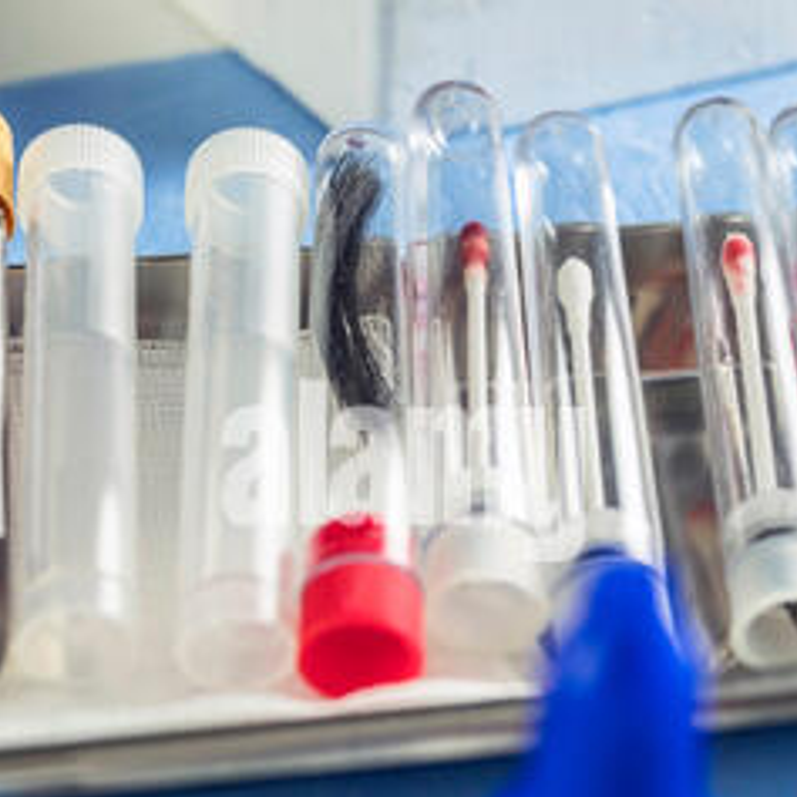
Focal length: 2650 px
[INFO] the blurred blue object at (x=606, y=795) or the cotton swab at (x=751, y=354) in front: blurred blue object
